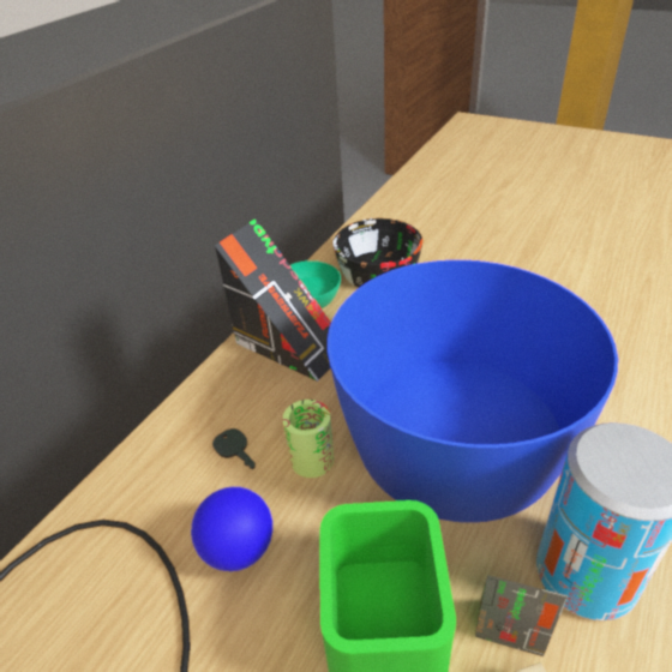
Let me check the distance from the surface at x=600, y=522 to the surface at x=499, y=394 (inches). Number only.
8.5
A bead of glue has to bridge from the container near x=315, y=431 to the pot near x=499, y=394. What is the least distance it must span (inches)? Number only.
0.4
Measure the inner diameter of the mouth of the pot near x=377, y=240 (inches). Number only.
3.7
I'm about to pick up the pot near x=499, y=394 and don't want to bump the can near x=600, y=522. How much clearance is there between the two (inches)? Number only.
0.3
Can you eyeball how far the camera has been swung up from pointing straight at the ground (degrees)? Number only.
50
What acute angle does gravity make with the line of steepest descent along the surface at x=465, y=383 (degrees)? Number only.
90
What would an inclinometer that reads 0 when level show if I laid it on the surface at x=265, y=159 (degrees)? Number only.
90
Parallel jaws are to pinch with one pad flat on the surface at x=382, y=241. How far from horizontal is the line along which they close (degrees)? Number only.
18
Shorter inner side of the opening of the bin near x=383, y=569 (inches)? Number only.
2.4
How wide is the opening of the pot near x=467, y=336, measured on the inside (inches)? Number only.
7.9
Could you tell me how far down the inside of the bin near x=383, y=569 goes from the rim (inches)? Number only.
2.5
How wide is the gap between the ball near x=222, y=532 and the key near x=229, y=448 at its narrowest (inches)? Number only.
1.9
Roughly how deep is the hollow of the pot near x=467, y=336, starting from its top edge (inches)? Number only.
4.0
